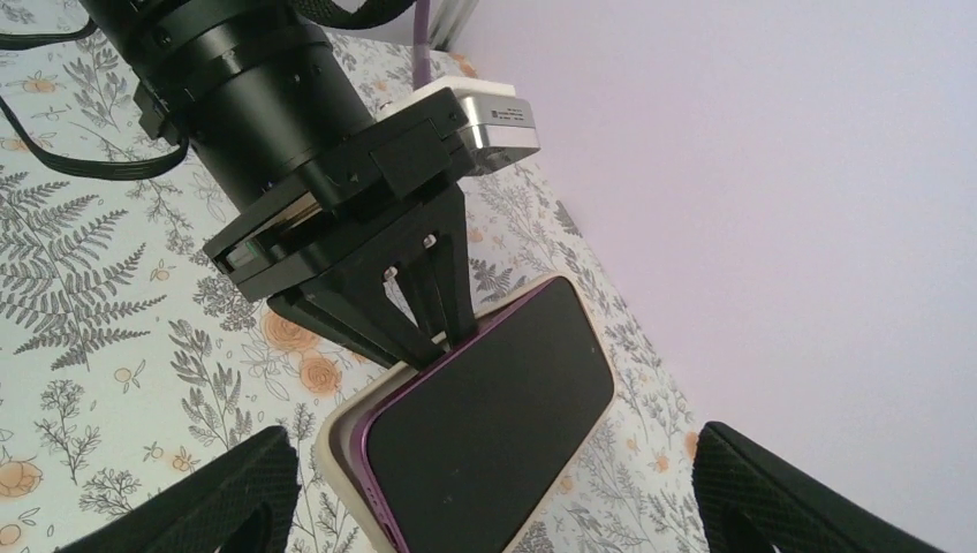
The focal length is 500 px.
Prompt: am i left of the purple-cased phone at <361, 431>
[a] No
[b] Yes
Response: a

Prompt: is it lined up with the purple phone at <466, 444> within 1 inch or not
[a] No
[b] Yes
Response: a

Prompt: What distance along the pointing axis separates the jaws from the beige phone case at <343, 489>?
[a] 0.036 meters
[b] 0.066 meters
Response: a

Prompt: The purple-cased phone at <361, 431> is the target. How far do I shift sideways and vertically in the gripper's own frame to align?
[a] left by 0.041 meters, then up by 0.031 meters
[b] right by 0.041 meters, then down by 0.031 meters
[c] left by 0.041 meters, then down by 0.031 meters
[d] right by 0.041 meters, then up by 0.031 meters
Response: c

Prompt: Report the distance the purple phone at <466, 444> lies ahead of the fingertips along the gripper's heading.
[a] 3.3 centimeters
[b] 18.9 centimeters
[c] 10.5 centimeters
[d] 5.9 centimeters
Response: d

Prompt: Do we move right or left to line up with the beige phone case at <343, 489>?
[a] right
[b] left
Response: b

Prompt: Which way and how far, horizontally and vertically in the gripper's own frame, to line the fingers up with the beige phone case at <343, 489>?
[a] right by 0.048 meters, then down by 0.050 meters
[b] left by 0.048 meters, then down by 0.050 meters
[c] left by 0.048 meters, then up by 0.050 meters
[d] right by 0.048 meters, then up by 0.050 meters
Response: b

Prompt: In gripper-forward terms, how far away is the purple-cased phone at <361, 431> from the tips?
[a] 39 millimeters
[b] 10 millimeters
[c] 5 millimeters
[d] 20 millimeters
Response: a

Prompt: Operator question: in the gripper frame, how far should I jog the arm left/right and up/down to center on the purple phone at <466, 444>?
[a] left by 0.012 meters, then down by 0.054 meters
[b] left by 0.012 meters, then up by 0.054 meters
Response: a

